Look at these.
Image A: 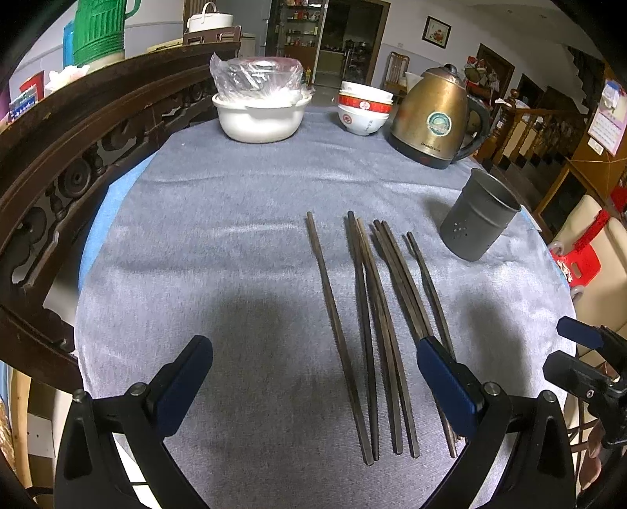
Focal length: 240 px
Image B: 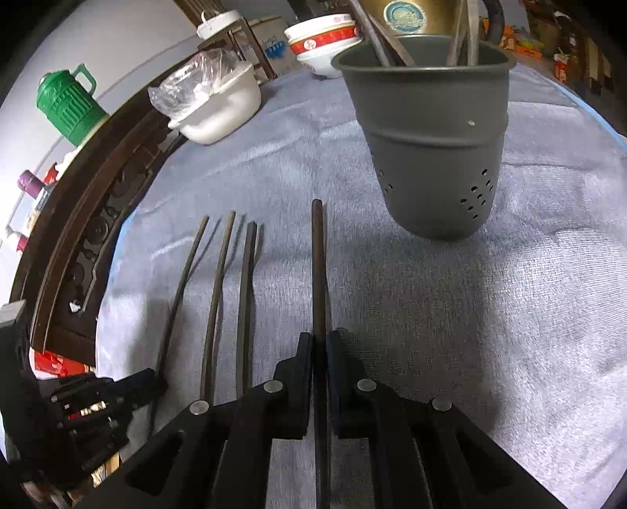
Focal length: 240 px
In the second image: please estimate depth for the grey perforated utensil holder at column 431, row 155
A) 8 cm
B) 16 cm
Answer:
A) 8 cm
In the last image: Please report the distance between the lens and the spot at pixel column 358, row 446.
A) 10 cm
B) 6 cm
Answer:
A) 10 cm
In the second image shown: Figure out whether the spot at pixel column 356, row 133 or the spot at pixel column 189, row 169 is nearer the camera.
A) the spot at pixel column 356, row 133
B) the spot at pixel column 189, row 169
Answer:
A) the spot at pixel column 356, row 133
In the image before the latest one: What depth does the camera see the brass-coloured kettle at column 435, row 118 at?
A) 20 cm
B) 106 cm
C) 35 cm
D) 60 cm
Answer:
C) 35 cm
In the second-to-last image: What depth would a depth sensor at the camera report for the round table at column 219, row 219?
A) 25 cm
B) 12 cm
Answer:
A) 25 cm
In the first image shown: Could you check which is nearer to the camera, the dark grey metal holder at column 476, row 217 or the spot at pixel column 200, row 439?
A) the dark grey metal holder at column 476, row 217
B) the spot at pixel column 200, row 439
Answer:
B) the spot at pixel column 200, row 439
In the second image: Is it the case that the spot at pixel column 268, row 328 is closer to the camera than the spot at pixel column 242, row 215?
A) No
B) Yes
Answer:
B) Yes
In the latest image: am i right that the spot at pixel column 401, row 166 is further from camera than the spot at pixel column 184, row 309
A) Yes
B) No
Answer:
B) No
